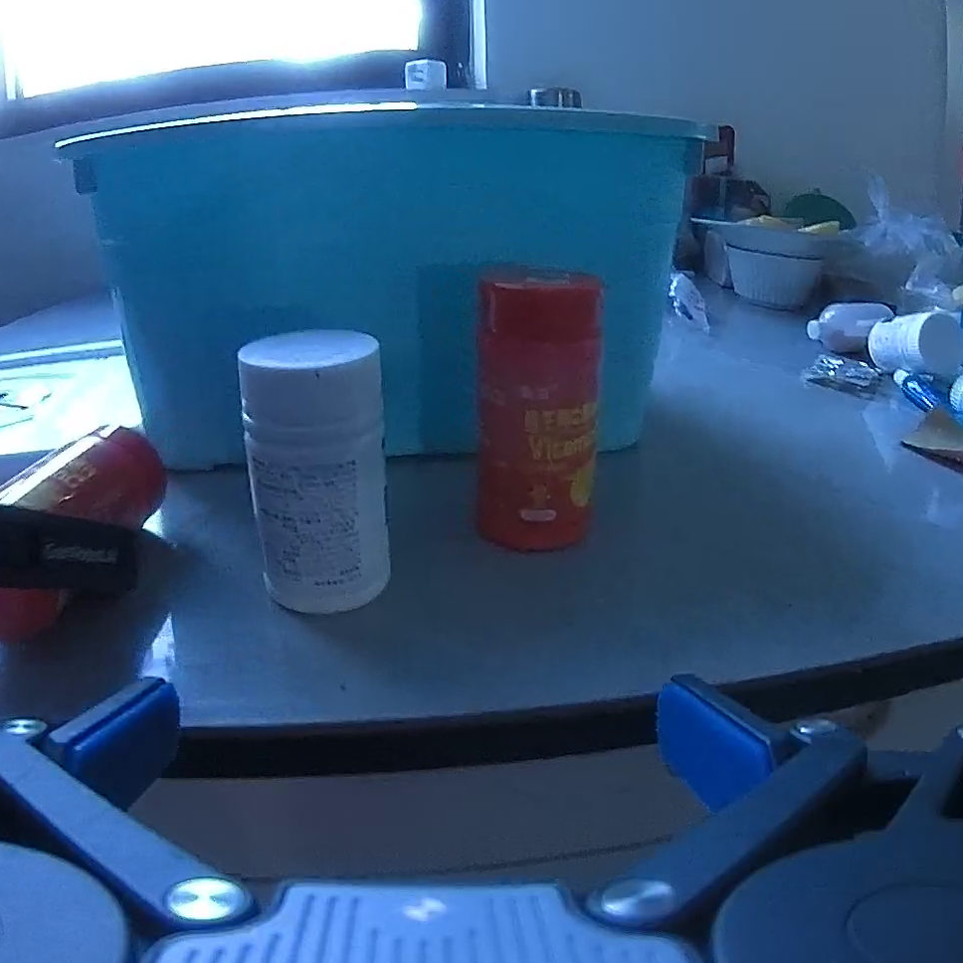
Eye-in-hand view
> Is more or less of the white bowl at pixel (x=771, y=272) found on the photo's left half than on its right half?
less
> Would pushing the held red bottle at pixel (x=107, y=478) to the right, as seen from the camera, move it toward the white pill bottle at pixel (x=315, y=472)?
yes
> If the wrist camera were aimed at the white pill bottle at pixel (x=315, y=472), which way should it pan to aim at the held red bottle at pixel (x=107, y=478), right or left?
left
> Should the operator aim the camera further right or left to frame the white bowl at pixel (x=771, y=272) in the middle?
right
